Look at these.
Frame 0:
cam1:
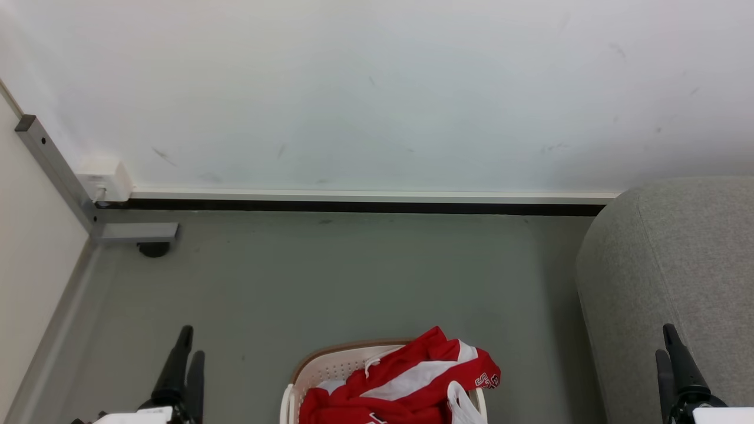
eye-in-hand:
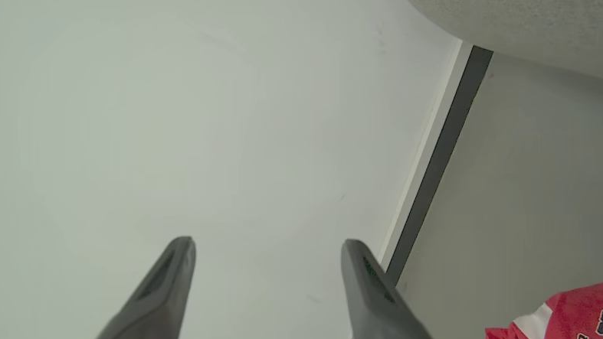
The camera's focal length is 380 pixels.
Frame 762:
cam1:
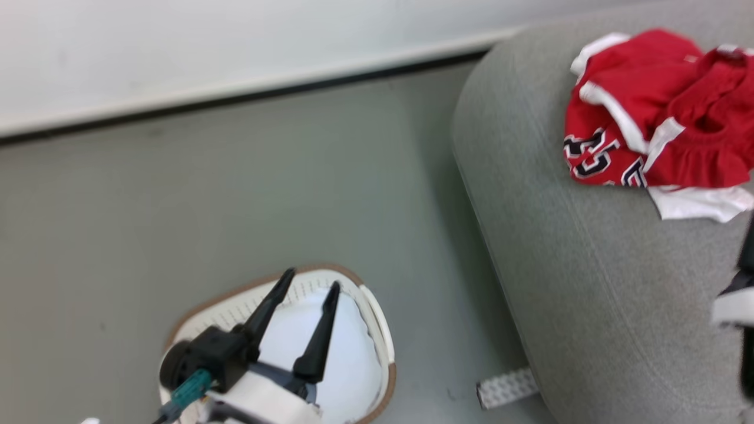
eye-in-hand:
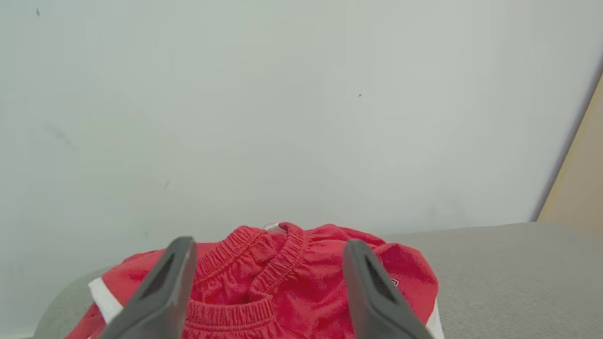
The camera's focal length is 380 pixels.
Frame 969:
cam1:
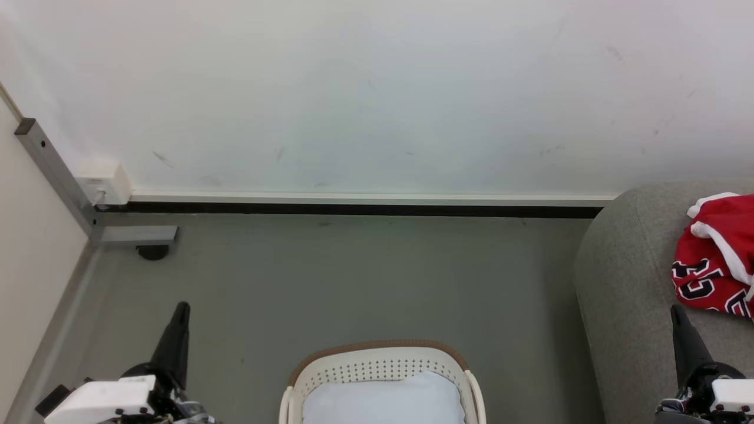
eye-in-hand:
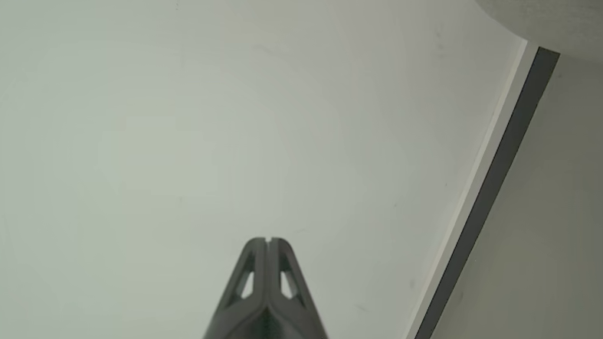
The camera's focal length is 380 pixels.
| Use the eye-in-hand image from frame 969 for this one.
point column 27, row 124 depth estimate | 599 mm |
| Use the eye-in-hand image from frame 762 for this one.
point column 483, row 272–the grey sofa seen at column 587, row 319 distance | 117 mm |
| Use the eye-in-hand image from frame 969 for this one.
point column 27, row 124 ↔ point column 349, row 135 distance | 541 mm |
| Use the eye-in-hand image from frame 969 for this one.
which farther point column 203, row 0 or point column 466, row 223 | point column 466, row 223 |
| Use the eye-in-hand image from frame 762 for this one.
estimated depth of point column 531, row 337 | 352 mm |
